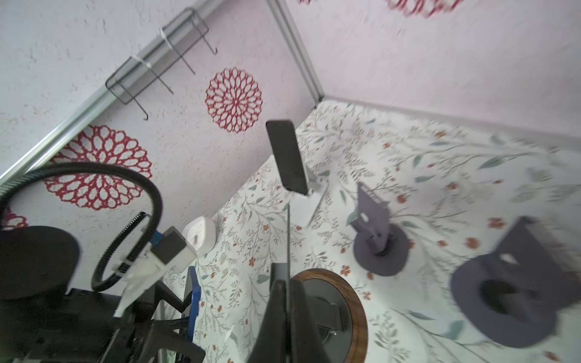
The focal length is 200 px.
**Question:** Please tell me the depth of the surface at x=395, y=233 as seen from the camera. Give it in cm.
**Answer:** 33.0 cm

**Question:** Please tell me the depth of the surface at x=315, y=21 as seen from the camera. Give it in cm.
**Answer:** 51.4 cm

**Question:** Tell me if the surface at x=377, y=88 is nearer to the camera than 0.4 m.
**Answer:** no

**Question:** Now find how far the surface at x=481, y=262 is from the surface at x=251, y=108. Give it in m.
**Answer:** 0.606 m

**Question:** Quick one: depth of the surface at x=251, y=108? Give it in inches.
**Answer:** 25.1 in

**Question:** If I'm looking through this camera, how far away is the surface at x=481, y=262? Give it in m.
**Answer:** 0.257 m

